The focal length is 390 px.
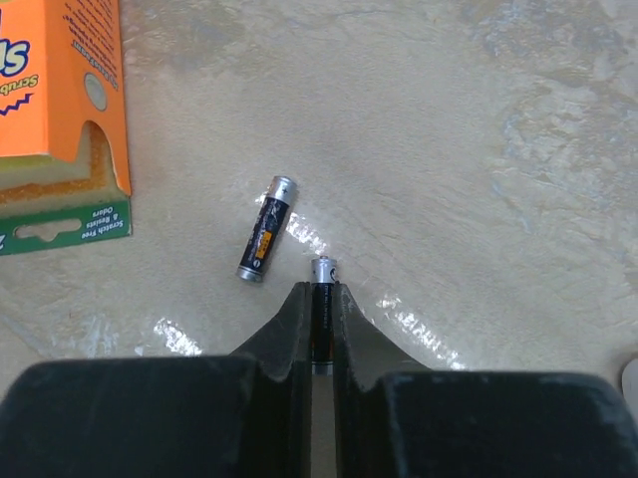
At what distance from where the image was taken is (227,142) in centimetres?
16.5

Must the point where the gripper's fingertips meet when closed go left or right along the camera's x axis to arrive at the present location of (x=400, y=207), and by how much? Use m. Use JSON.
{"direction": "right", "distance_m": 0.031}

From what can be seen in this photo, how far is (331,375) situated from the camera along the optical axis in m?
0.148

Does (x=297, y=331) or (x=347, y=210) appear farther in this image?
(x=347, y=210)

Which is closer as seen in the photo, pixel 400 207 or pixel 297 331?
pixel 297 331

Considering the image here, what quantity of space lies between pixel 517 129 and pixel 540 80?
2.6 centimetres

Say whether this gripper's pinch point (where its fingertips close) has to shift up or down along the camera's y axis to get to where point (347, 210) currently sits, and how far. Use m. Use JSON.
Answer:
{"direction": "up", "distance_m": 0.032}

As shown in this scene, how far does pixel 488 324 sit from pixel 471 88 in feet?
0.327

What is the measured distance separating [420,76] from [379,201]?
5.9cm

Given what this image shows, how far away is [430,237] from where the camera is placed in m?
0.157

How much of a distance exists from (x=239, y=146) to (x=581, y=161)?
143mm

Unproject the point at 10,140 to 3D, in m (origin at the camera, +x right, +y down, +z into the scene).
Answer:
(-0.093, -0.031, 0.114)

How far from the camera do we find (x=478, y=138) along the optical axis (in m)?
0.164

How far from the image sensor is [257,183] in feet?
0.530

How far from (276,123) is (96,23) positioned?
80 mm

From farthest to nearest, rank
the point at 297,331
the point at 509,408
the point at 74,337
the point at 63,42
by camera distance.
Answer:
the point at 74,337, the point at 63,42, the point at 297,331, the point at 509,408

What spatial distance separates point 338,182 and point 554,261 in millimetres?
92

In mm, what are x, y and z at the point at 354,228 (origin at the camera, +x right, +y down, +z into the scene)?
(11, -7, 158)

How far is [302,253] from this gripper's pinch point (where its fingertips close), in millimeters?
18

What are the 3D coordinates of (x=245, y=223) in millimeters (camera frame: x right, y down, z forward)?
(-33, -9, 159)

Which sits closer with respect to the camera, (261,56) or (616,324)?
(616,324)

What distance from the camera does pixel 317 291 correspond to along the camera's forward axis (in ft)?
0.468

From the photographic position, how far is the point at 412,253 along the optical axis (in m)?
0.156

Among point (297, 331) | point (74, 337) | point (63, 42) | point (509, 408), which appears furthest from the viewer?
point (74, 337)

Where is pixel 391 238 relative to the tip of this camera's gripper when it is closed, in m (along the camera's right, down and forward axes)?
(0.027, -0.021, 0.007)

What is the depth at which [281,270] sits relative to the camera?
6.11 inches

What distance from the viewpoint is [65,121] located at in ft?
0.407
